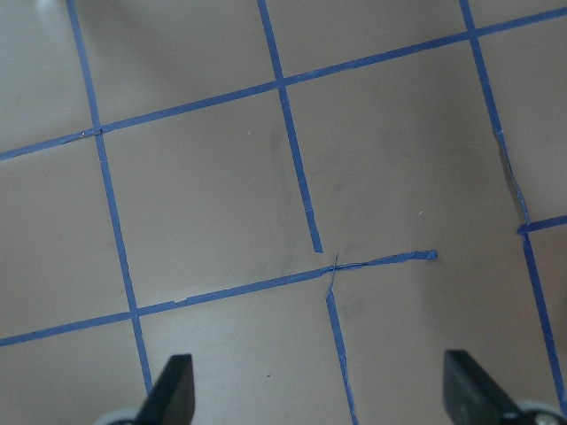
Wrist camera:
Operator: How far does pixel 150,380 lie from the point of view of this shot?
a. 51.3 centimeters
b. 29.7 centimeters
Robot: a
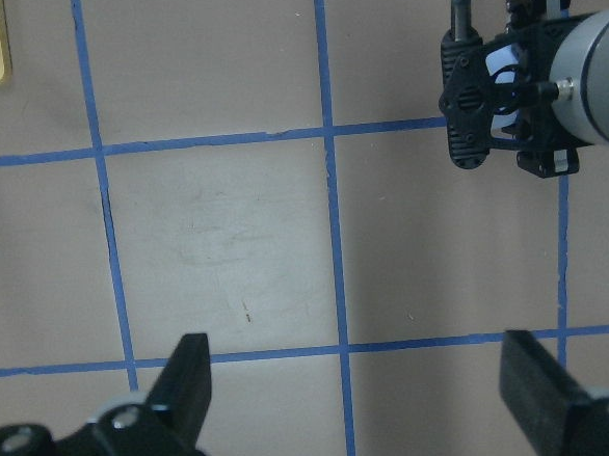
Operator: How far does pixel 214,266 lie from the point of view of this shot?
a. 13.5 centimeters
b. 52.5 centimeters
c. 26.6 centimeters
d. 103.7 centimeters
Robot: b
